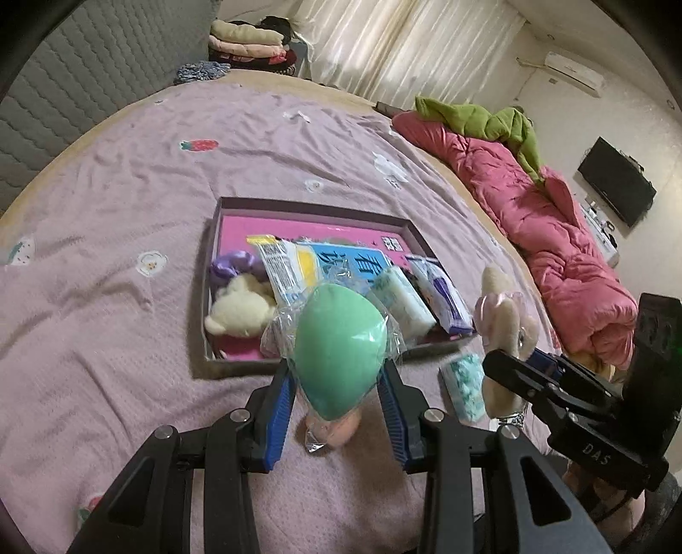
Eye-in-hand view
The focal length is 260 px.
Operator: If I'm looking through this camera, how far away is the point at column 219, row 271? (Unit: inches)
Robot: 8.8 in
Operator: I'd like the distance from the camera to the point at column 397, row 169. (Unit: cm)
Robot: 59.1 cm
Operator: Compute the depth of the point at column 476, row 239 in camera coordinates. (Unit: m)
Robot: 0.550 m
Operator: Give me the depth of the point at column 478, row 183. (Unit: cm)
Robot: 79.6 cm
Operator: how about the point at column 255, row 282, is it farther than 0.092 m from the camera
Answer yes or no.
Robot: yes
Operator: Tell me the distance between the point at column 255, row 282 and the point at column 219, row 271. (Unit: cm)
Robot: 3.9 cm
